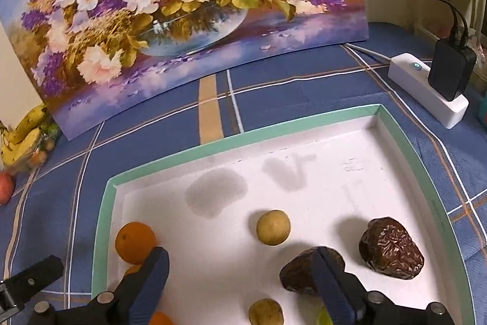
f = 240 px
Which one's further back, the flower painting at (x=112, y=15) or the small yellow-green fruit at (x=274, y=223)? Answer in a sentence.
Given the flower painting at (x=112, y=15) and the small yellow-green fruit at (x=274, y=223), the farther one from the lens is the flower painting.
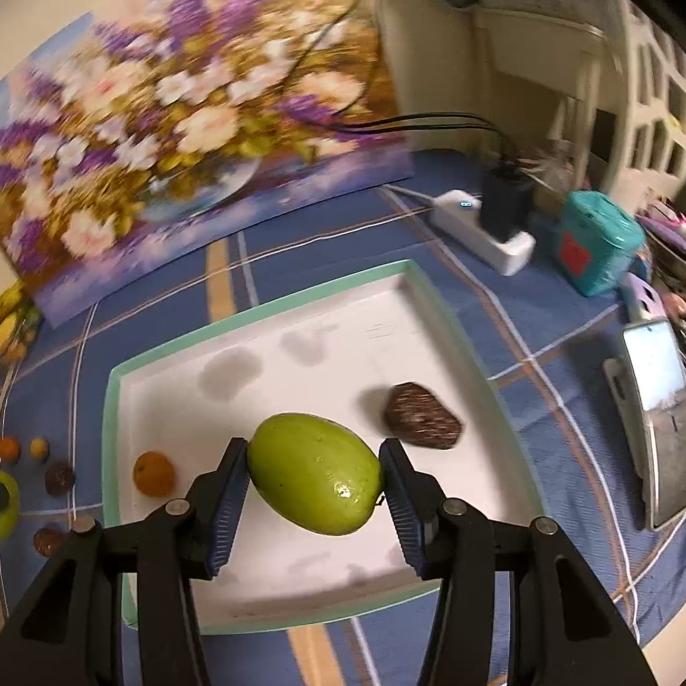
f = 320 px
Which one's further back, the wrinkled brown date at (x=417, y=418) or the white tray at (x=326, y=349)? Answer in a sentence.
Given the wrinkled brown date at (x=417, y=418) and the white tray at (x=326, y=349), the farther one from the lens is the white tray.
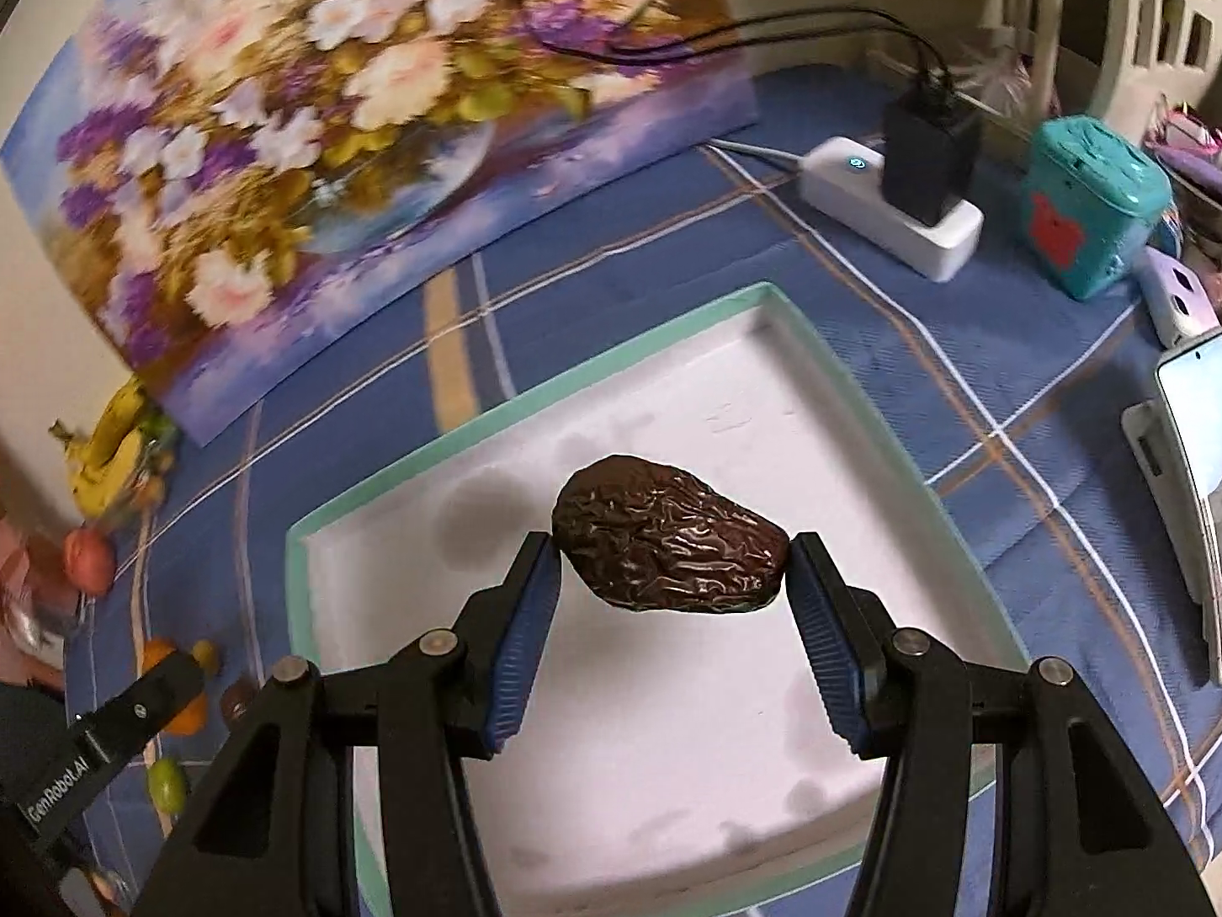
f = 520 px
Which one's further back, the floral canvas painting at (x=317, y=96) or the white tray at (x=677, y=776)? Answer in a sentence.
Given the floral canvas painting at (x=317, y=96) and the white tray at (x=677, y=776), the farther one from the lens is the floral canvas painting.
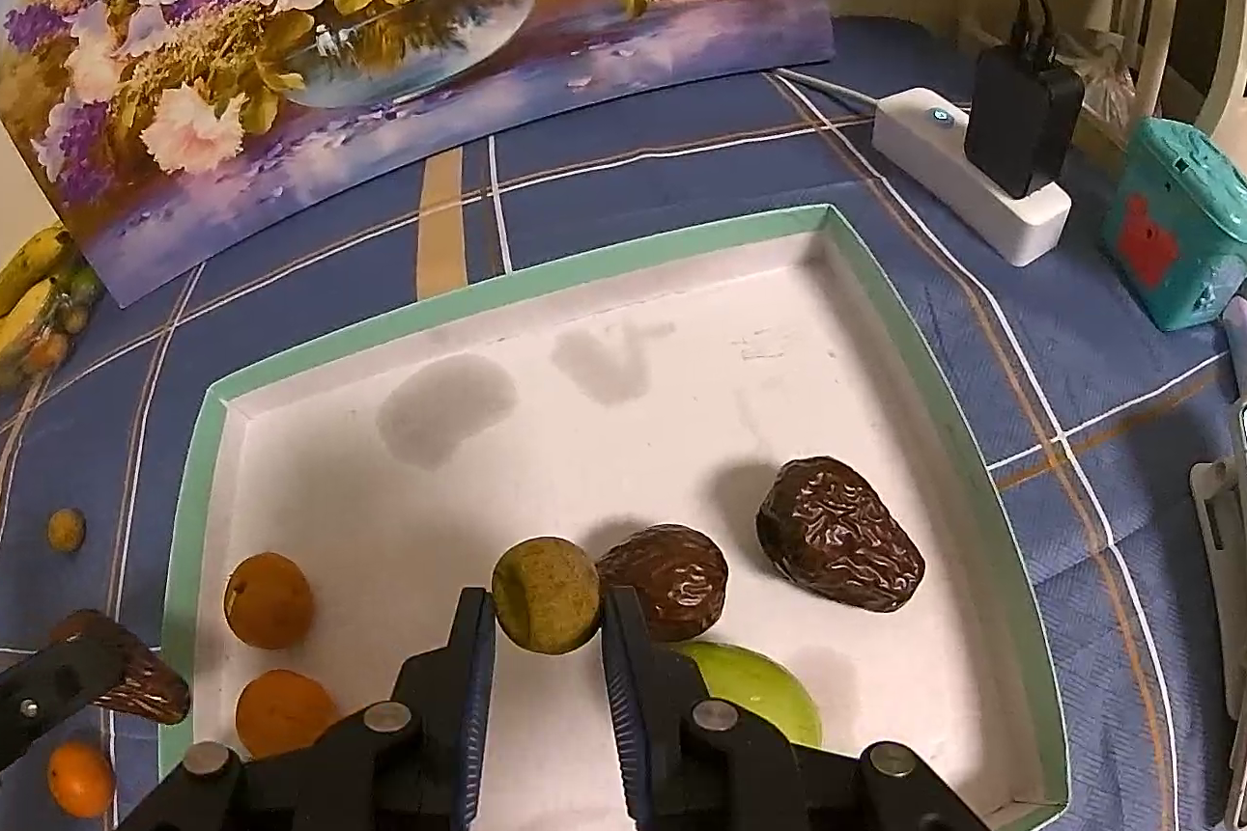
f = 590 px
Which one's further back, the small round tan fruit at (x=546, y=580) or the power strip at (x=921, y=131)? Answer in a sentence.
Given the small round tan fruit at (x=546, y=580) and the power strip at (x=921, y=131), the farther one from the lens is the power strip.
